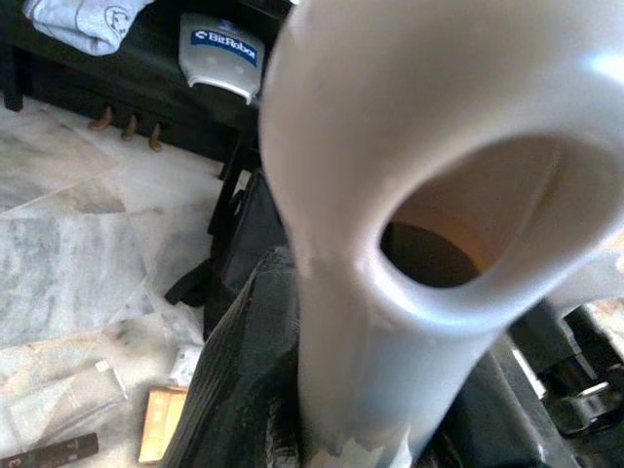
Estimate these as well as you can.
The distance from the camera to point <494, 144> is 5cm.
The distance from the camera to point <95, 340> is 81cm.
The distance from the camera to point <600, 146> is 4cm.
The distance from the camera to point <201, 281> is 90cm.
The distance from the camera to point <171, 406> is 77cm.
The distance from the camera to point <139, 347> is 84cm.
